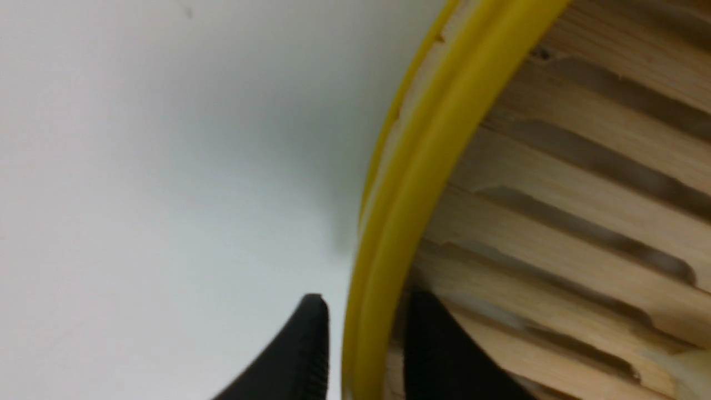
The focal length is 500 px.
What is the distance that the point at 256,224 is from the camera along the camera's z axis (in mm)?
132

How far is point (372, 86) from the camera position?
0.12 m

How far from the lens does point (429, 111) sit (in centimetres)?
6.4

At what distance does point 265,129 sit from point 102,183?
0.05m

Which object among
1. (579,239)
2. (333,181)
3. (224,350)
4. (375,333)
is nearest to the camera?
(375,333)

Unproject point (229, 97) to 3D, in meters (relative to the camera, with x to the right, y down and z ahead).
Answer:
(-0.031, -0.026, 0.120)

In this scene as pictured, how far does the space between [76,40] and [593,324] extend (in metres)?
0.14

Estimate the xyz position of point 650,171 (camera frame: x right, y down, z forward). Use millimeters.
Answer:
(57, -7, 99)

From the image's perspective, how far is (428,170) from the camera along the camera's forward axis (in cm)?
6.6

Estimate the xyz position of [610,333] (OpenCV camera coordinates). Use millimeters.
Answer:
(56, 28, 112)

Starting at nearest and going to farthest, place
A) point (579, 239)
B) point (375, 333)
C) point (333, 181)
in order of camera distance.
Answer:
point (375, 333) → point (579, 239) → point (333, 181)

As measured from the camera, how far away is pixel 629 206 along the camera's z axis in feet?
0.33

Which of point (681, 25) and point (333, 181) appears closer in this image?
point (681, 25)

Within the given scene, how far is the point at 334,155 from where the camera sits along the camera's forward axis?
124mm

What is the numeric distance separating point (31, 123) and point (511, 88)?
0.379ft

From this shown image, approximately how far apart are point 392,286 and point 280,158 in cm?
6.1

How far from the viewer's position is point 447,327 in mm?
97

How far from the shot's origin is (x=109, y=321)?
0.15m

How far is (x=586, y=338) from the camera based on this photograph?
0.11 metres

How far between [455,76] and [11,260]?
14.0 cm

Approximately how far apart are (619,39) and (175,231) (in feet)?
0.37

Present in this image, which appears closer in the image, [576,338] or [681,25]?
[681,25]

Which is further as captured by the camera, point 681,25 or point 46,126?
point 46,126
